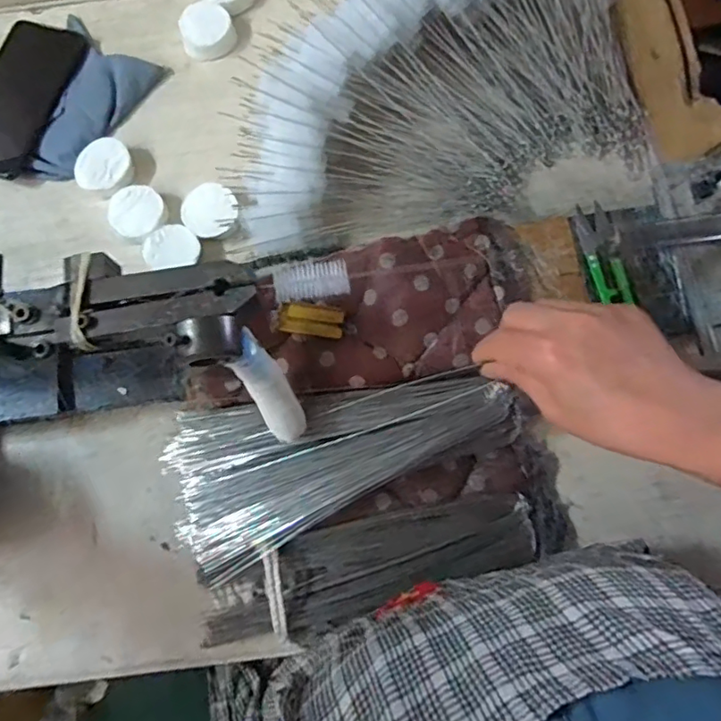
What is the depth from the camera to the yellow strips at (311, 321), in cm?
42.2
